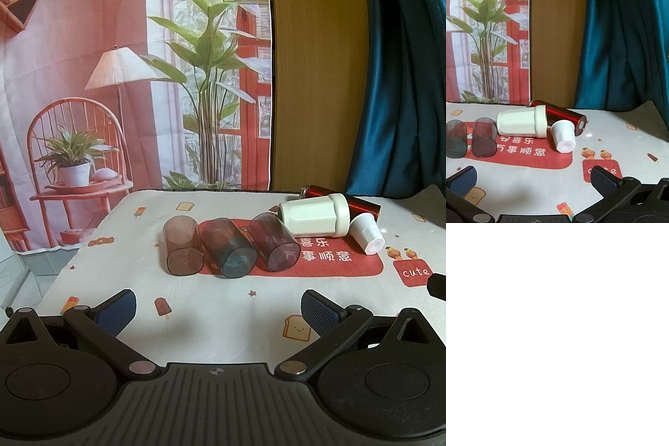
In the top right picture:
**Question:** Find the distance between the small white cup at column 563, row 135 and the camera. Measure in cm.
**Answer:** 41.9cm

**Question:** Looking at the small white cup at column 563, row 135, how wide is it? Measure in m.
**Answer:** 0.055m

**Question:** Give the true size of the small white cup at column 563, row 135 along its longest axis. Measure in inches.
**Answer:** 3.4in

